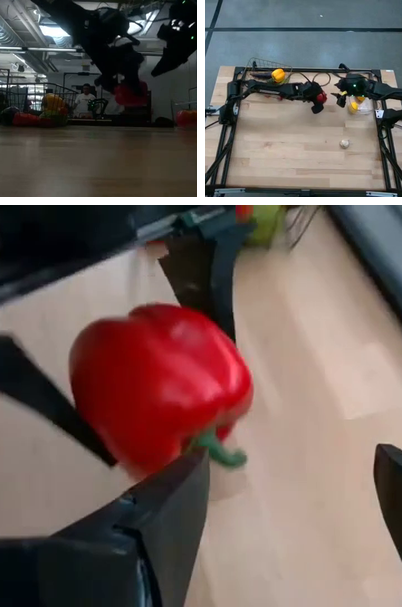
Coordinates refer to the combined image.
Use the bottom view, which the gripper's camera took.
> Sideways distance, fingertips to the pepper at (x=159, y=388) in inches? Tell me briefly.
It comes to 1.8 inches left.
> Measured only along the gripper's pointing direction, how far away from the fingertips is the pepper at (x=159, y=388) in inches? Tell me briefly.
Around 1.4 inches to go.
